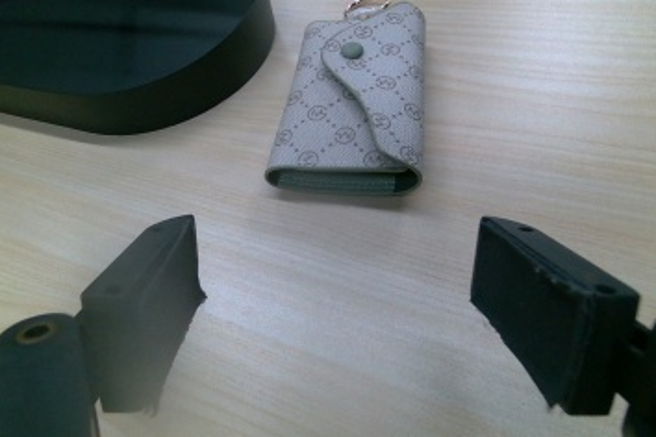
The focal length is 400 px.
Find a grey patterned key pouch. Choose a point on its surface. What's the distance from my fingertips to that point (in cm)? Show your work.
Where the fingertips would meet: at (331, 237), depth: about 11.2 cm
Grey patterned key pouch: at (347, 147), depth: about 16.3 cm
Ahead = object depth - fingertip depth = 16.3 - 11.2 = 5.1 cm
Right of the fingertips: about 1.1 cm
Down from the fingertips: about -3.4 cm
Straight-line distance = sqrt(ahead^2 + right^2 + down^2) = sqrt(5.1^2 + 1.1^2 + (-3.4)^2) = 6.2 cm
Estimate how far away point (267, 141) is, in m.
0.20
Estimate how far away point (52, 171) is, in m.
0.21
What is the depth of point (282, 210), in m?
0.18
